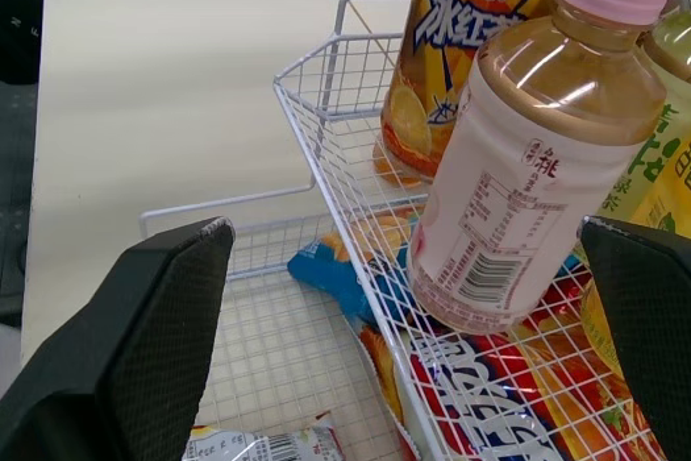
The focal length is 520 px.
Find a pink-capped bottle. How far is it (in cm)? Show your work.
Location: (562, 100)
Endpoints: (468, 77), (617, 177)
Size in pixels = sqrt((617 - 468)^2 + (177 - 77)^2) = 179 px
Physical size: about 5.9 cm
Depth = focal length * physical size / size in pixels = 520 * 5.9 / 179 = 17.1 cm
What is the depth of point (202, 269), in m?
0.085
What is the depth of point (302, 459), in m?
0.266
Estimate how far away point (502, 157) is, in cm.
17.0
